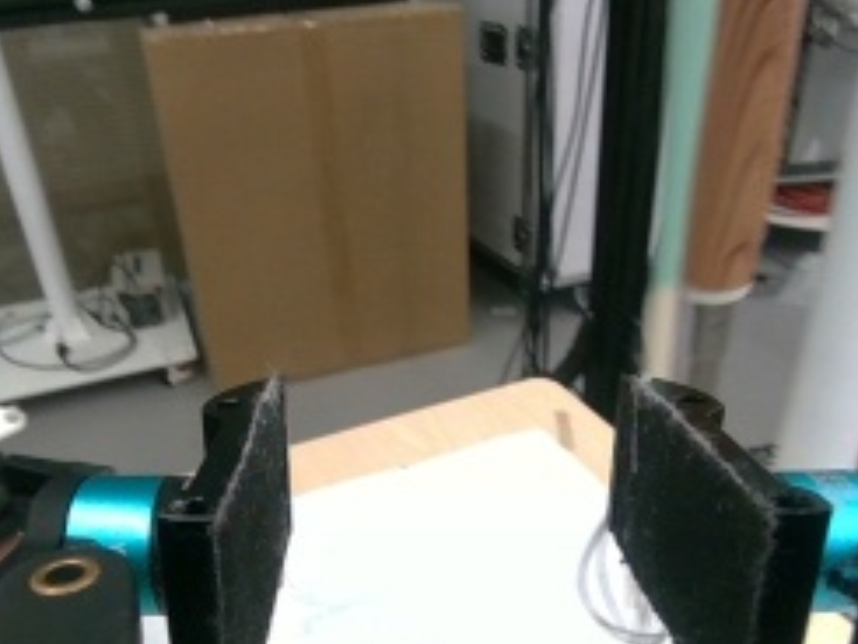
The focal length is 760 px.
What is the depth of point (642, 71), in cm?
122.1
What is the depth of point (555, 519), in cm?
57.9
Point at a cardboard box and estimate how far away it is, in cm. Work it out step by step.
Position in the image: (306, 99)
Endpoints: (176, 209), (465, 178)
Size in the image = √((465 - 176)² + (209 - 178)²) = 291 px
Physical size ≈ 72.8 cm
Distance = focal length · physical size / size in the image = 760 · 72.8 / 291 = 190.1 cm
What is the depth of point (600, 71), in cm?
132.6
